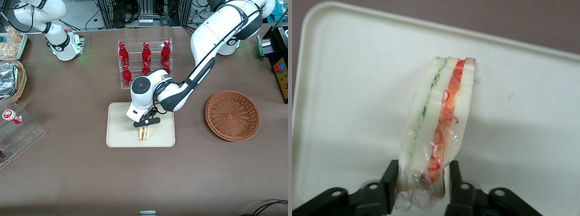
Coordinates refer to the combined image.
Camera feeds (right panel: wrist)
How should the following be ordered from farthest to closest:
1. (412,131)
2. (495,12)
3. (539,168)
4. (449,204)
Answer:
(539,168), (495,12), (412,131), (449,204)

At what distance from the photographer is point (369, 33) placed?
0.743 ft

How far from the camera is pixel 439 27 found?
22.4 centimetres

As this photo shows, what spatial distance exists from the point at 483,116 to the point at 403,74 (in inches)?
4.23

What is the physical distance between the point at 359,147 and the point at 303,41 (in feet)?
0.445

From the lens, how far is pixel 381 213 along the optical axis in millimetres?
91

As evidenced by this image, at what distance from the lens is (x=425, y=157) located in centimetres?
14.0

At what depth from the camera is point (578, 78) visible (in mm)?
230

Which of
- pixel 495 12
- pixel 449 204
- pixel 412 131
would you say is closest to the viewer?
pixel 449 204

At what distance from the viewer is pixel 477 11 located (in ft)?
0.731

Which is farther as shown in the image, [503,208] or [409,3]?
[409,3]

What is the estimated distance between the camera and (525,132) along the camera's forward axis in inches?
9.44

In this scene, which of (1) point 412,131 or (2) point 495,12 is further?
(2) point 495,12

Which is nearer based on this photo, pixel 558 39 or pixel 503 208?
pixel 503 208

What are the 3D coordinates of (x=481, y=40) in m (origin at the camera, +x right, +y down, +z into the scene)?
(0.053, -0.078, 0.227)

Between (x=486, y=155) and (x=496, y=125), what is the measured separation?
0.040 m

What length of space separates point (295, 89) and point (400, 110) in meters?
0.123

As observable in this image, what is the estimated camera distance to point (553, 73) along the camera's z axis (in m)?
0.230

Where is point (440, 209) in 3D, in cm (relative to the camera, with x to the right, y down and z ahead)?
(0.6, 13.1, 25.5)

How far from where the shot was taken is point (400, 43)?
22.8 centimetres

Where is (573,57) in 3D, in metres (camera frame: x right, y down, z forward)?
(0.162, -0.060, 0.227)

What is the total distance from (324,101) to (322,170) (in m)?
0.087

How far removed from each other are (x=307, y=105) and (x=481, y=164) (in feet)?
0.729
